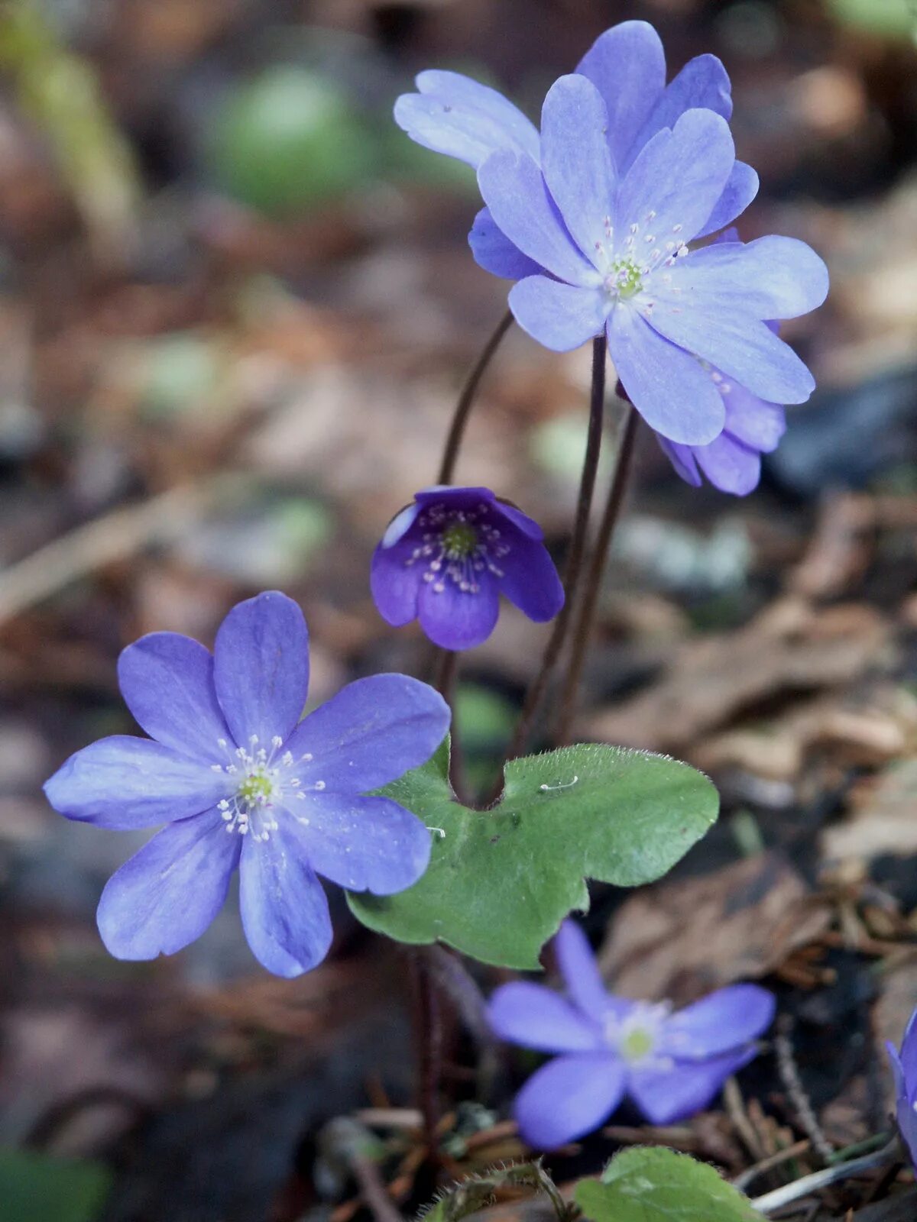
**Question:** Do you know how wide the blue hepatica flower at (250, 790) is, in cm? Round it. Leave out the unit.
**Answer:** 3

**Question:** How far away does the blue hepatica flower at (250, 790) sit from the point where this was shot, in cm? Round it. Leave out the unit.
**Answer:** 13

